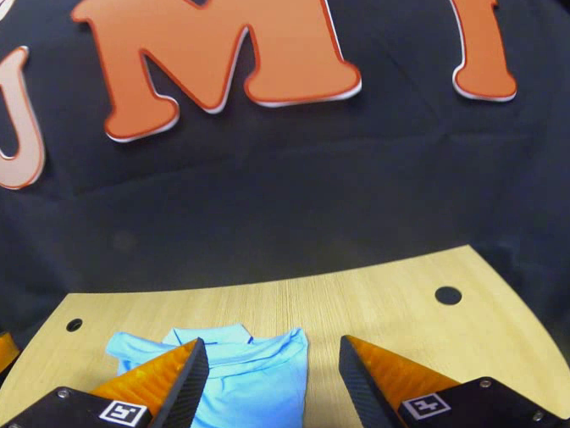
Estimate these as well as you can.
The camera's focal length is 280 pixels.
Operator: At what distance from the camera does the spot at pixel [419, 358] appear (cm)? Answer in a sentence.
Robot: In camera coordinates, the spot at pixel [419, 358] has a depth of 29.4 cm.
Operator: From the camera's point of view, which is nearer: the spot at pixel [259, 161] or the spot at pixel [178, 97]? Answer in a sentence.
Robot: In this photo, of the spot at pixel [259, 161] and the spot at pixel [178, 97], the one closer to the camera is the spot at pixel [178, 97].
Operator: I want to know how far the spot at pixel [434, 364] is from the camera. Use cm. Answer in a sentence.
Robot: Measured from the camera, the spot at pixel [434, 364] is 27.6 cm away.
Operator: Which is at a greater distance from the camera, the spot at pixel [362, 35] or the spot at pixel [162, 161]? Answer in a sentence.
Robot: Checking the spot at pixel [362, 35] against the spot at pixel [162, 161], the farther from the camera turns out to be the spot at pixel [162, 161].
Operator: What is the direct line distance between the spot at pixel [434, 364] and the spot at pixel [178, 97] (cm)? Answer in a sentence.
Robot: The real-world distance between the spot at pixel [434, 364] and the spot at pixel [178, 97] is approximately 52.4 cm.
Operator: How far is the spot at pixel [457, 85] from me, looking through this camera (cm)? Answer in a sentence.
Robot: Looking through the camera, the spot at pixel [457, 85] is about 29.0 cm away.
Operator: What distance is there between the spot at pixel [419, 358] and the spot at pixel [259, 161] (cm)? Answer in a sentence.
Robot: Going straight from the spot at pixel [419, 358] to the spot at pixel [259, 161] covers 38.5 cm.
